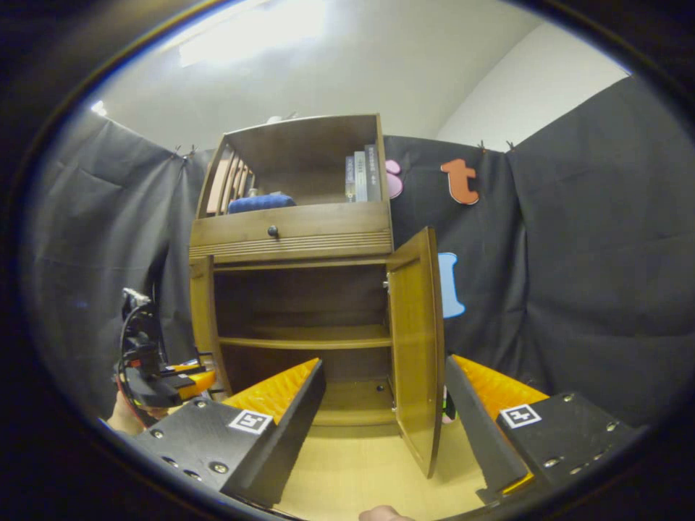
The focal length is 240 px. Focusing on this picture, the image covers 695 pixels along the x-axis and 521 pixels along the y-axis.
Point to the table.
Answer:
(351, 470)

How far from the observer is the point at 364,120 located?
72.6 cm

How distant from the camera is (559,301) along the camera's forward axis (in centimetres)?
65.5

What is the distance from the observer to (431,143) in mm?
1126

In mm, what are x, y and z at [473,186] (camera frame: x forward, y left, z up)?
(1060, -661, 464)

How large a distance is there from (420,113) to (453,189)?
2331 mm

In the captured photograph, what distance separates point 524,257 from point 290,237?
1054mm

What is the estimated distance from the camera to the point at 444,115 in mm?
2381

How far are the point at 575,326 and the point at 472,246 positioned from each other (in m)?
0.648

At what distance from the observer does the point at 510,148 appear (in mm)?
1049

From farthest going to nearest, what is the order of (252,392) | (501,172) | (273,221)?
(501,172)
(273,221)
(252,392)

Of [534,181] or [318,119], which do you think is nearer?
[318,119]

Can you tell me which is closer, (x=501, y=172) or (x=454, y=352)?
(x=454, y=352)

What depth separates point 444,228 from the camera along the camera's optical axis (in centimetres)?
101.0

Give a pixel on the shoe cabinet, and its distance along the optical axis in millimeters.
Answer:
[294,239], 571 millimeters

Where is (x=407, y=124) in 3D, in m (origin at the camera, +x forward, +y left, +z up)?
(2.669, -0.755, 2.195)

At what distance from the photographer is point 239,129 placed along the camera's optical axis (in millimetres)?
729

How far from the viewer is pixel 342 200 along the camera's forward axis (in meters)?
1.026

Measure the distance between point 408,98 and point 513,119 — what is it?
1.553 meters
